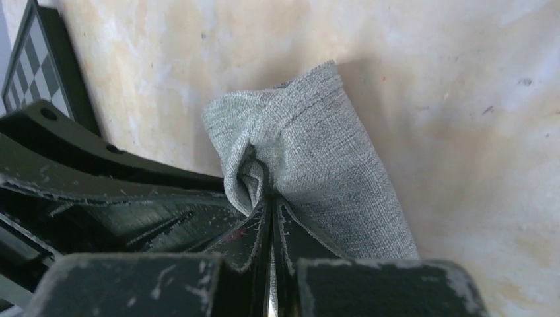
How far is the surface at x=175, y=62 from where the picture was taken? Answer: 18.9 centimetres.
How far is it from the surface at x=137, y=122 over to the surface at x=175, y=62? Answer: 8.1 centimetres.
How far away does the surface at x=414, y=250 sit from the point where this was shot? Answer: 11.6 centimetres.
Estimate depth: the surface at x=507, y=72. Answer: 8.7 centimetres.
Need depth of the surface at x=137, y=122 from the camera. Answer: 24.2 centimetres.
